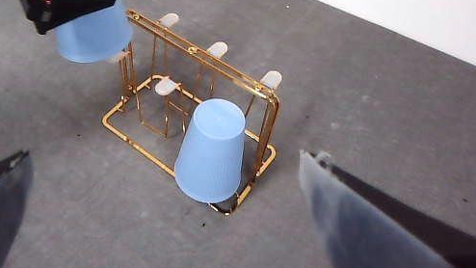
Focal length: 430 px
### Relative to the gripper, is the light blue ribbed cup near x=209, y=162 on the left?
no

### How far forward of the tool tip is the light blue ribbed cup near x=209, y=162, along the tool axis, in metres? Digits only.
0.299

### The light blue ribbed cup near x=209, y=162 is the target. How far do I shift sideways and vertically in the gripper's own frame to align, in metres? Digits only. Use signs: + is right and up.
0.037, -0.182

